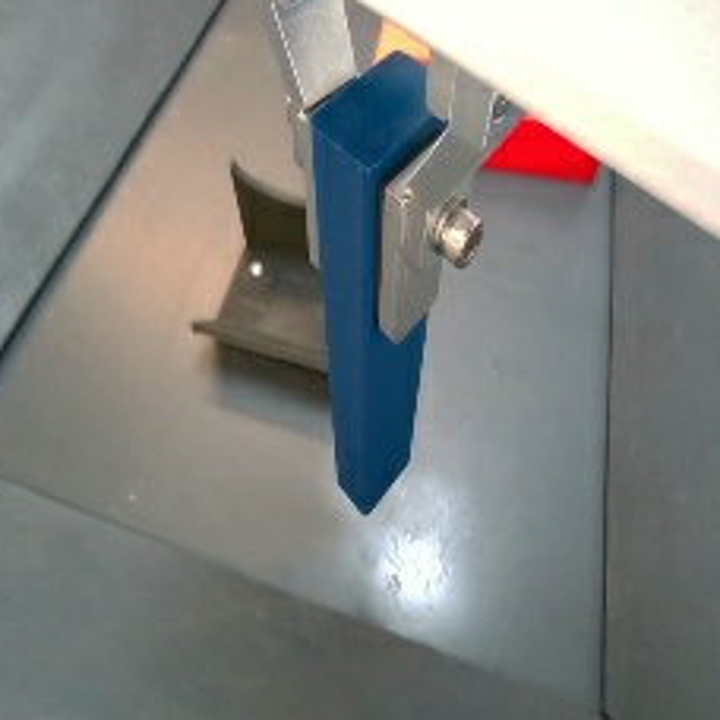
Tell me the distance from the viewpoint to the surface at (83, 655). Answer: 251 mm
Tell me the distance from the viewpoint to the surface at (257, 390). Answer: 403 mm
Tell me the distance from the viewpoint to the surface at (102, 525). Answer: 341 mm
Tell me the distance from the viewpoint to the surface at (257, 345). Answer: 377 mm
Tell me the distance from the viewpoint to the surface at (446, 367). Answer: 409 mm
